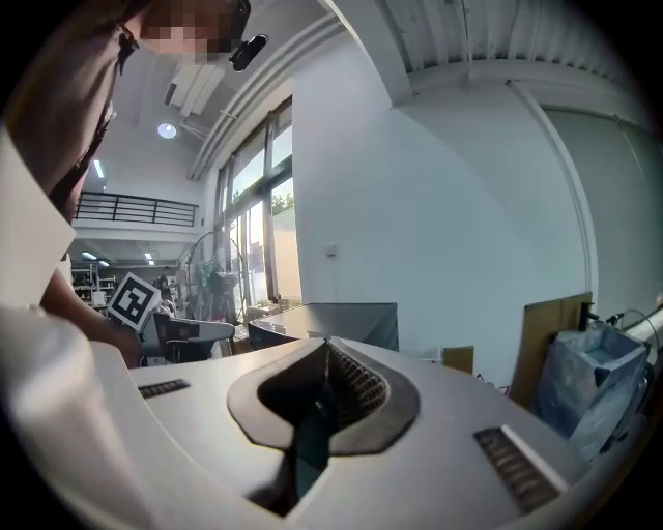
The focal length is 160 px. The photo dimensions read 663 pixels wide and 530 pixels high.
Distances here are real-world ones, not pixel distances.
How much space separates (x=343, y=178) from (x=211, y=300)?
1.46 metres

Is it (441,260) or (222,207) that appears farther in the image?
(222,207)

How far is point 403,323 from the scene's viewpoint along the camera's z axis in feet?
3.30

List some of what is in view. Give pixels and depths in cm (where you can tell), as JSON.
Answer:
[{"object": "standing fan", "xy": [212, 272], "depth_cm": 106.8}, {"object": "cardboard sheet", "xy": [536, 336]}, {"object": "washing machine", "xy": [347, 318], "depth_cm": 66.5}]

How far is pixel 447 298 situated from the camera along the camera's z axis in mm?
853

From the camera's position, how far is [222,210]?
3.50m

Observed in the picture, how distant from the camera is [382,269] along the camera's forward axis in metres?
1.09

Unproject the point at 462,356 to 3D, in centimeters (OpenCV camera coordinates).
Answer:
(84.3, 60.8, 75.0)

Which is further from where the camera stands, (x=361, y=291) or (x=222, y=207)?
(x=222, y=207)

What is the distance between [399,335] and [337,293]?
1.918 ft

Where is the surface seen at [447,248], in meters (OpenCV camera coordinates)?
(0.717, -0.086, 0.853)

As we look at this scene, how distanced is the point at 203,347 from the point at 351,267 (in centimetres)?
109.0

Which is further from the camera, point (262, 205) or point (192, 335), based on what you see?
point (262, 205)

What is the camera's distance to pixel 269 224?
2323 millimetres

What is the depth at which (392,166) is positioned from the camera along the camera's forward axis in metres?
1.01

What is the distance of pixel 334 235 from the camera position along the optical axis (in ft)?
4.27

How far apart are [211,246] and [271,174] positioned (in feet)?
9.47

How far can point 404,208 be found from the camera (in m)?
0.99
